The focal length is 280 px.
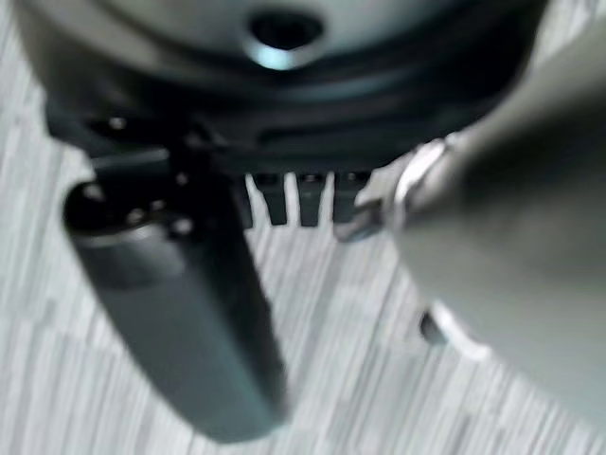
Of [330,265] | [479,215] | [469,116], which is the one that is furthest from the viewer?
[330,265]

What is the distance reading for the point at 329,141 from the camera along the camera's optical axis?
64 mm

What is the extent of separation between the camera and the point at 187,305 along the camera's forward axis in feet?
0.164

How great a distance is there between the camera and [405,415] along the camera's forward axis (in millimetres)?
644

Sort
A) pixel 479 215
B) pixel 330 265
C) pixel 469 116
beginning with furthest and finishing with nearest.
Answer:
pixel 330 265, pixel 479 215, pixel 469 116

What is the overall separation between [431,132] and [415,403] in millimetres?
728

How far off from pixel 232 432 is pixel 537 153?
0.396 feet

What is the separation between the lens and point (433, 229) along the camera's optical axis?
148mm

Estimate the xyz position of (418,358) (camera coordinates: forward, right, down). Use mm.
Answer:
(623, 252, 265)

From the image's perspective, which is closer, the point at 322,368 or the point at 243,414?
the point at 243,414

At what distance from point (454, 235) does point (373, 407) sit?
0.651 m

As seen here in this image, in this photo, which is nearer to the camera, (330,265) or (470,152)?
(470,152)

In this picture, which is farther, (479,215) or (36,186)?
(36,186)

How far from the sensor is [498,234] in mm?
100

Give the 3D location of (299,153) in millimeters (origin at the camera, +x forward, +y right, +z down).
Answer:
(70, -1, -21)

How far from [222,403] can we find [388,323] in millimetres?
600

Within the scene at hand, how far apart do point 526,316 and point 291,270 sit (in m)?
0.535

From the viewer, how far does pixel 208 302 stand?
0.051 metres

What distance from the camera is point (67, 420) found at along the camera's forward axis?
2.310 feet

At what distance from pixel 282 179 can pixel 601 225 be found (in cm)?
10.3

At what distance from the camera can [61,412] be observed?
70.3cm

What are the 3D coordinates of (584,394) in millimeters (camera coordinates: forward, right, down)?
(81, 82, 46)

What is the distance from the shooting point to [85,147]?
0.047 meters
